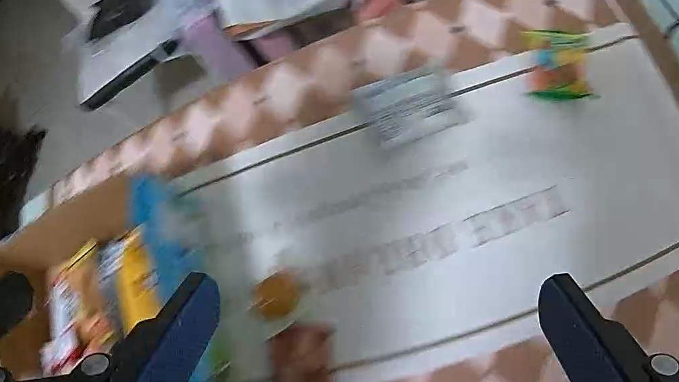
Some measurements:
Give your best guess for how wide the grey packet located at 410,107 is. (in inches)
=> Around 3.6 inches across.
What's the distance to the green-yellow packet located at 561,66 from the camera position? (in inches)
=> Around 14.7 inches.
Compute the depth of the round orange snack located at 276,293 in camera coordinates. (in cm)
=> Roughly 36.0 centimetres.
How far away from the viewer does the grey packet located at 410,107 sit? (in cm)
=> Its depth is about 40.4 centimetres.
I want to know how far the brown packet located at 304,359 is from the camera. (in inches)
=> Maybe 13.2 inches.
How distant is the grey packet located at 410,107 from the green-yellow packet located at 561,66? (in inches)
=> Around 6.2 inches.
